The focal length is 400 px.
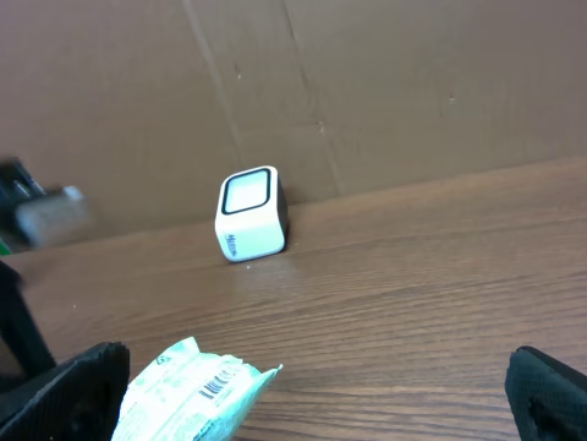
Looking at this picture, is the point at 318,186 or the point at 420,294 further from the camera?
the point at 318,186

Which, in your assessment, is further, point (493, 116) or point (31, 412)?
point (493, 116)

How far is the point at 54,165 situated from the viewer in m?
0.79

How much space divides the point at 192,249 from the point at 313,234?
210 millimetres

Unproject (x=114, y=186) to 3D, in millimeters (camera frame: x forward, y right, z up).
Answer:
(777, -340, 64)

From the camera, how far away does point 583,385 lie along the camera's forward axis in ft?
0.22

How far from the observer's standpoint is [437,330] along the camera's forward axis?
0.33 metres

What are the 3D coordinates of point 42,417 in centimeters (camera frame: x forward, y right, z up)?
(7.0, -4.3, -3.4)

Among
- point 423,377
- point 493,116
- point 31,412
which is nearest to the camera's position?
point 31,412

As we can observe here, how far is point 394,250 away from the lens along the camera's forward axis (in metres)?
0.46

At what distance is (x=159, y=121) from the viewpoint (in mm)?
679

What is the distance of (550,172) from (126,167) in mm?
692

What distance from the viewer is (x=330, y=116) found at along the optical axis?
59.2cm

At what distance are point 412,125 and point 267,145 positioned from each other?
230 millimetres

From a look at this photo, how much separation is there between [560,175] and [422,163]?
18.2 cm

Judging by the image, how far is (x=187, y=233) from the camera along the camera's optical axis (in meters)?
0.71

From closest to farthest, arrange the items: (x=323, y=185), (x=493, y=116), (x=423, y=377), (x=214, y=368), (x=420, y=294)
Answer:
(x=214, y=368), (x=423, y=377), (x=420, y=294), (x=493, y=116), (x=323, y=185)

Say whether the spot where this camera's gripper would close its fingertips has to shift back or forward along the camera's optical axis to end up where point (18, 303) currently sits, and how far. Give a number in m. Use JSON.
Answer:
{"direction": "forward", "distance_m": 0.142}

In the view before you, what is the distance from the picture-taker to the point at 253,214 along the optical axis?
1.735 ft

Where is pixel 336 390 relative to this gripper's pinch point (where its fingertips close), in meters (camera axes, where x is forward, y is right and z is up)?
(0.217, 0.029, -0.100)

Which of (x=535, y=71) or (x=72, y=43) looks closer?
(x=535, y=71)

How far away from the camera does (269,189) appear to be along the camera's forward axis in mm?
556

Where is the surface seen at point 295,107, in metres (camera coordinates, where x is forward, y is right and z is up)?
(0.600, 0.004, 0.171)

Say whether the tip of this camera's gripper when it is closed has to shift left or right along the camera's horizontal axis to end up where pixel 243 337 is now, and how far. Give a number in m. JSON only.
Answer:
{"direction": "left", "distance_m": 0.056}

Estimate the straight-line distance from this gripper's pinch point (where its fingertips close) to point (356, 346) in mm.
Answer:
267

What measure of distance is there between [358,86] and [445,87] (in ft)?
0.39

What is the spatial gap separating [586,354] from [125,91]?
700mm
